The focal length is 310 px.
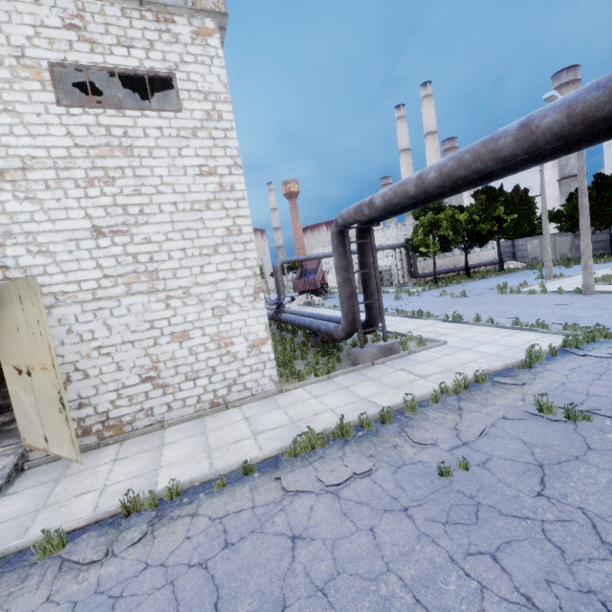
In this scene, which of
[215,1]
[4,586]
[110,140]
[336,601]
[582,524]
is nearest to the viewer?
[336,601]

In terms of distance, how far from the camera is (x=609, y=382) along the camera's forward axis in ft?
23.0

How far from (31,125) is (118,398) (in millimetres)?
6992

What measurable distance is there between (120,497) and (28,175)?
24.8 feet

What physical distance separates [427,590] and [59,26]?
42.3ft

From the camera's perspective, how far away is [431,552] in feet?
12.0

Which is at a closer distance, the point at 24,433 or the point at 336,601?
the point at 336,601

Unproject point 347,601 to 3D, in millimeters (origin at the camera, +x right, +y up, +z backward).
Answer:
(443, -3149, -3256)

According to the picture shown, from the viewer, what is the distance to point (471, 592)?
3162 mm

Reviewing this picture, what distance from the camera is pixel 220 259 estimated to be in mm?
9031

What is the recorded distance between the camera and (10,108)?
714 centimetres

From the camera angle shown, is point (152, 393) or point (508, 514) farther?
point (152, 393)

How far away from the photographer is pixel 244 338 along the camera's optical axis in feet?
30.8

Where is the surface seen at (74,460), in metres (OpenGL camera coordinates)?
(-4.75, -3.17, -6.27)

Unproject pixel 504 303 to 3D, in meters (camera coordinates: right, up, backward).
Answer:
(11.60, 0.14, -17.89)

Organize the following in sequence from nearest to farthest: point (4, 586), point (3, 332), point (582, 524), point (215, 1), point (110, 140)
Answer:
1. point (582, 524)
2. point (4, 586)
3. point (3, 332)
4. point (110, 140)
5. point (215, 1)

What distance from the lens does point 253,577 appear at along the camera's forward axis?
3.69 m

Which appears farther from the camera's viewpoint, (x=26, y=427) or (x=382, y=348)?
(x=382, y=348)

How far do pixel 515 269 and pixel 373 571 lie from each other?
41.5 metres

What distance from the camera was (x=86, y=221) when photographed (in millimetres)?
7773

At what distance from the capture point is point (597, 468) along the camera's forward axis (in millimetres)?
4547

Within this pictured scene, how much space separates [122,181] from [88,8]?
4.20 metres

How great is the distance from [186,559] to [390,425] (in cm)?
427
